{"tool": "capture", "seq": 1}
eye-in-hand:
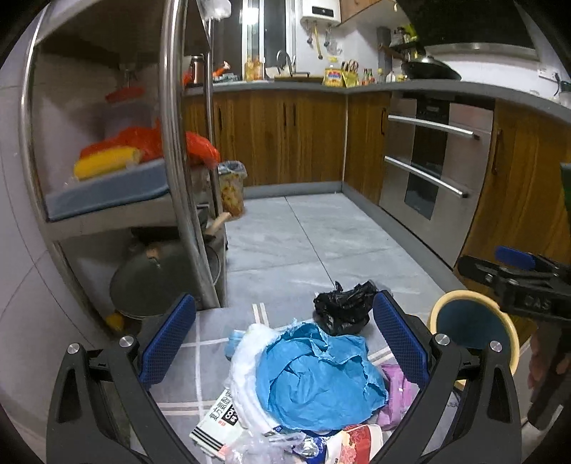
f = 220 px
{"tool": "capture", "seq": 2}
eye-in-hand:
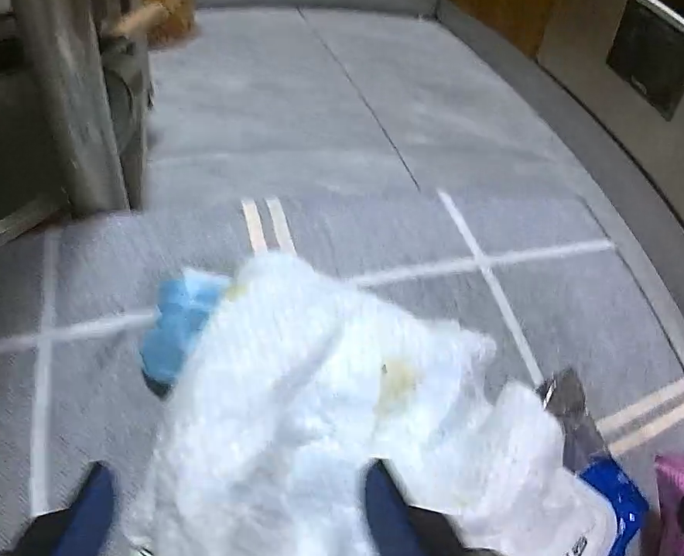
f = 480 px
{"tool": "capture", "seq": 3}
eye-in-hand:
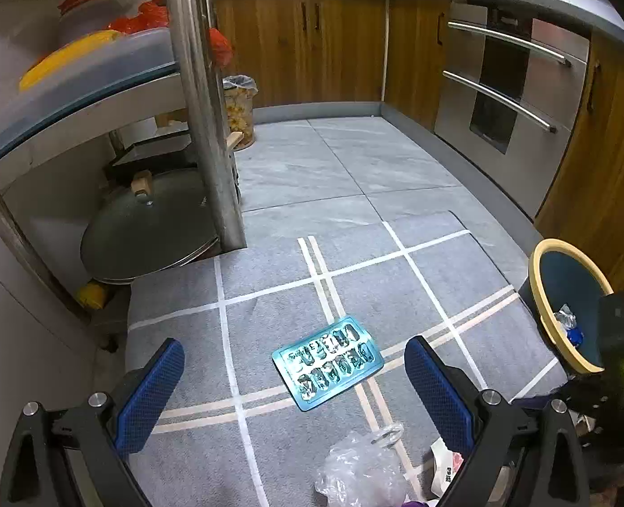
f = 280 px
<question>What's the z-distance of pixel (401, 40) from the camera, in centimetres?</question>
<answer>98.8</answer>
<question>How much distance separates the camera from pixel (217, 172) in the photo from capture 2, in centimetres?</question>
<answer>66.3</answer>
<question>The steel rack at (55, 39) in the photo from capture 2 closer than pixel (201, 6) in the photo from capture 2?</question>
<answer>yes</answer>
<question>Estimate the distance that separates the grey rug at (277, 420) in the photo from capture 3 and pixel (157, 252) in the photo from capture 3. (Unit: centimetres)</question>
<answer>29.5</answer>
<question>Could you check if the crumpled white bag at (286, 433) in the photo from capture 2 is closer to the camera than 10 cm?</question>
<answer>no</answer>
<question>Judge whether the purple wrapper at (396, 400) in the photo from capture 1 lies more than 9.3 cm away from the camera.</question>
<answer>yes</answer>
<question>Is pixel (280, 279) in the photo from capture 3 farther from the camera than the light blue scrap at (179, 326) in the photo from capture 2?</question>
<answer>yes</answer>
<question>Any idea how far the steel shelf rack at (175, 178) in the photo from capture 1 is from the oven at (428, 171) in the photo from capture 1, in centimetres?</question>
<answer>89.8</answer>
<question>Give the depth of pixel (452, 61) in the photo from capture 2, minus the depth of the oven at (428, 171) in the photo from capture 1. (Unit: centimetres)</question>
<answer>39.0</answer>
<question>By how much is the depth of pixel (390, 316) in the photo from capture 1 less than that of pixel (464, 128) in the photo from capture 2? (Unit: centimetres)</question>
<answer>79.1</answer>
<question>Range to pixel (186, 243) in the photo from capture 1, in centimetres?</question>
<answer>33.6</answer>
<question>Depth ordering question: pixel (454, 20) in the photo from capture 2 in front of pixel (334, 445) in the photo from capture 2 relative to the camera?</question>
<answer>no</answer>
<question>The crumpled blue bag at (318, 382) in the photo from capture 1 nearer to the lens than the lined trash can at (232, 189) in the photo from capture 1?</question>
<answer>yes</answer>
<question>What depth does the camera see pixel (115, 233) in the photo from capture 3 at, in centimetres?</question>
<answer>40.2</answer>
